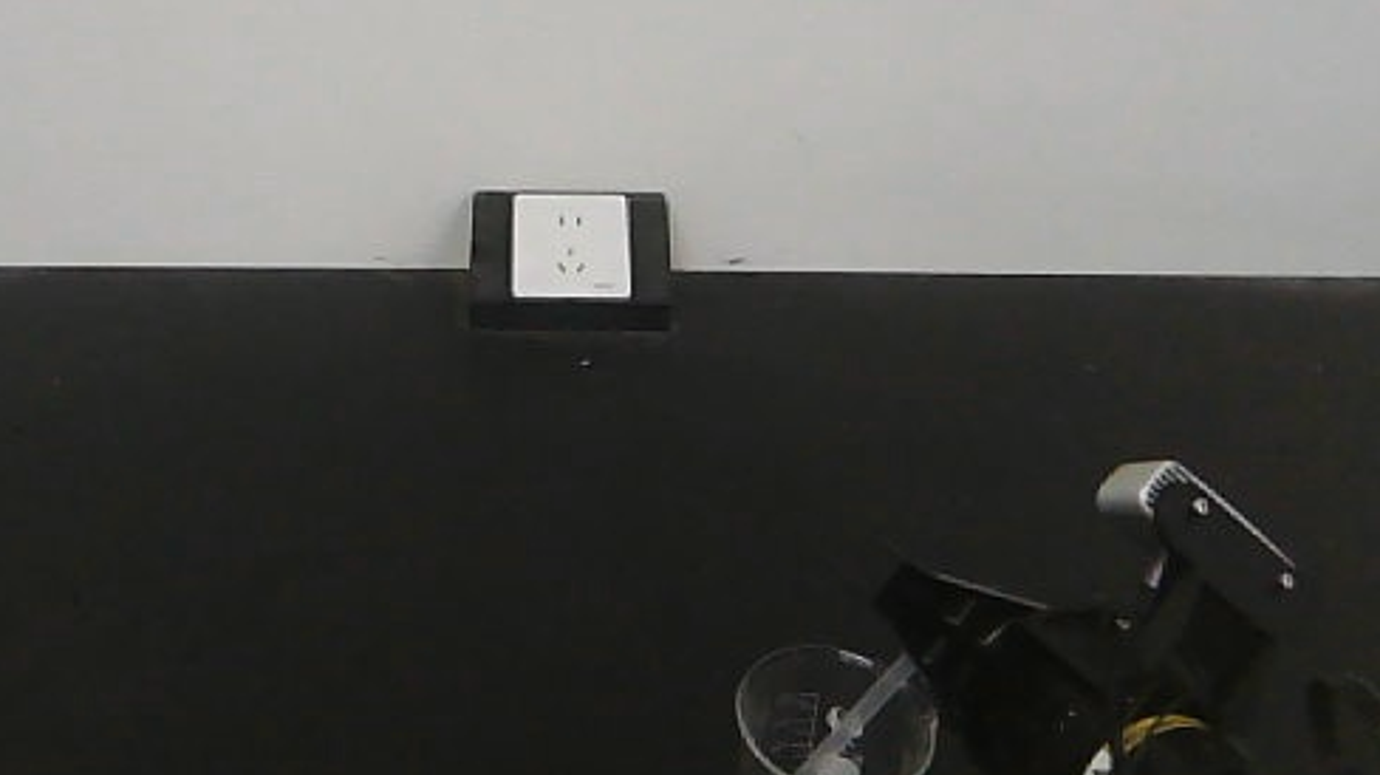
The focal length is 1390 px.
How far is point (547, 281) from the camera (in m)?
0.996
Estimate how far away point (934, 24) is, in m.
0.995
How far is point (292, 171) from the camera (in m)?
1.047
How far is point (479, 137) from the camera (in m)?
1.039
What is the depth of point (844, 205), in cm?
105.1
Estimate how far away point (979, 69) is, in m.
1.012
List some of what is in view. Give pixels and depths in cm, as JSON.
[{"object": "black socket mounting box", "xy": [651, 306], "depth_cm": 99.2}]
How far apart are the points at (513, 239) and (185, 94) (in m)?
0.263
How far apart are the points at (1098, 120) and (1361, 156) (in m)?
0.196
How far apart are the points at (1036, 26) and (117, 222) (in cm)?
69.9
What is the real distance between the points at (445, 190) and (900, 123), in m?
0.342
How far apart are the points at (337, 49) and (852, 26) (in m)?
0.370
